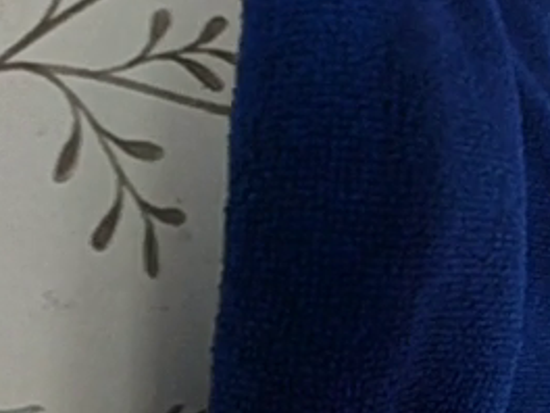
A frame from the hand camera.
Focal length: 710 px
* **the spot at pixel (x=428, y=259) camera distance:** 0.091 meters.
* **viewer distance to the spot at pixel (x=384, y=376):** 0.086 meters.
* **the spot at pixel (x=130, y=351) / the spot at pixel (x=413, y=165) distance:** 0.048 meters.
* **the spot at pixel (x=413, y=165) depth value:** 0.092 meters.
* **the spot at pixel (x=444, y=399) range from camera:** 0.091 meters.
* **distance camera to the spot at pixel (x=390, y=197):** 0.089 meters.
